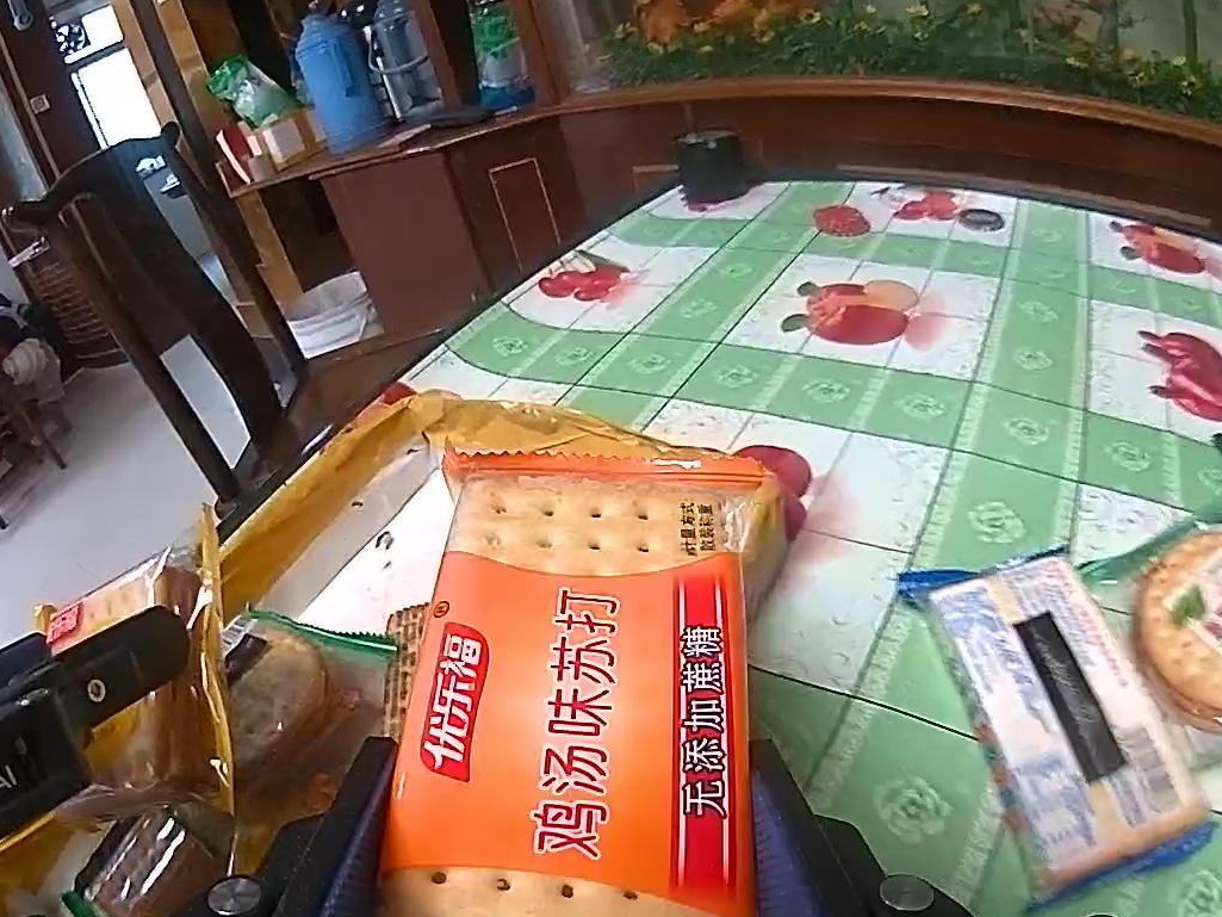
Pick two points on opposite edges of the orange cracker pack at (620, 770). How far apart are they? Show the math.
Real span ≈ 5.2 cm
Edges: (396, 767), (749, 773)
Span in pixels = sqrt((749 - 396)^2 + (773 - 767)^2) = 353 px
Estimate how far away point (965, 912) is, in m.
0.067
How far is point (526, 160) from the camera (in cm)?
131.4
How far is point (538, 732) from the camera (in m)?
0.107
